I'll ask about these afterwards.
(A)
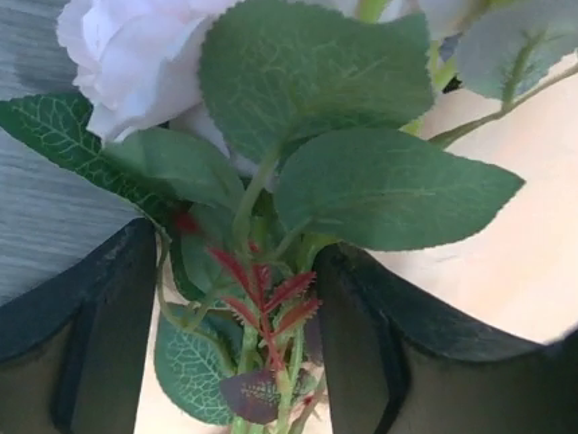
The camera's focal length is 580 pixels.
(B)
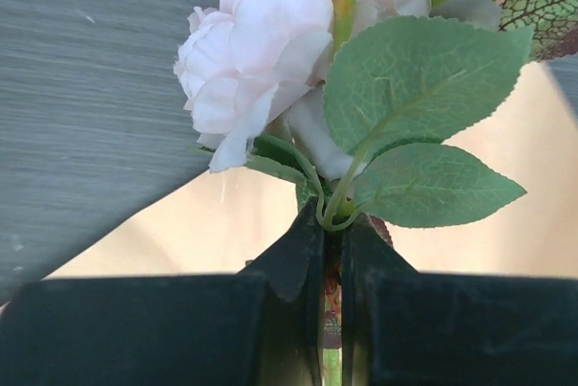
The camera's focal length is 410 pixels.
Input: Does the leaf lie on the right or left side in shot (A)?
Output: right
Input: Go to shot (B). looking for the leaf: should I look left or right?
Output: right
